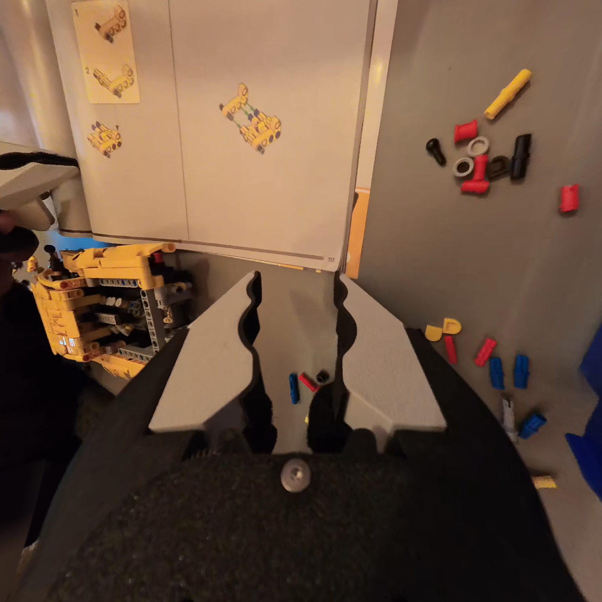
Find the depth of the point at 542,363.

I'd estimate 12.0 cm.

What's the depth of the point at 574,71 in this frame?

I'd estimate 9.4 cm.

Am I right that the point at 488,505 is closer to the camera than the point at 448,46, or not? Yes or no?

yes

Camera distance of the point at 9,243?

It's roughly 22.5 cm from the lens.

What distance separates the point at 499,110 from the camera?

It's roughly 10.4 cm from the lens.

Please report the distance between the lens and the point at 63,393.

The point at 63,393 sits about 36.0 cm away.

